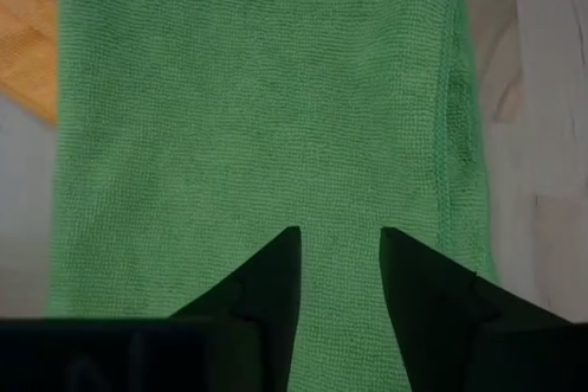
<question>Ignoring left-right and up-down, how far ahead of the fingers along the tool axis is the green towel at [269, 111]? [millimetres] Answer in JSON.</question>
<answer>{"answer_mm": 90}</answer>
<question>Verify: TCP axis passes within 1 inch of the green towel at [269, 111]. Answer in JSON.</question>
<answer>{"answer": false}</answer>
